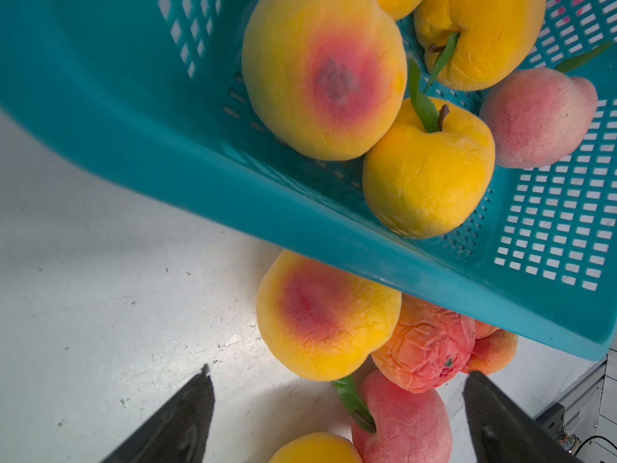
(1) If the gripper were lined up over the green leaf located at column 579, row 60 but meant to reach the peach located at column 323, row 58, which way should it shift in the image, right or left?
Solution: Left
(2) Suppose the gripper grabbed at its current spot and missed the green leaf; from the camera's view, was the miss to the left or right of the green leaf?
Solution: Left
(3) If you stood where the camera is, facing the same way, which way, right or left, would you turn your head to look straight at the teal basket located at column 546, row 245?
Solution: Right
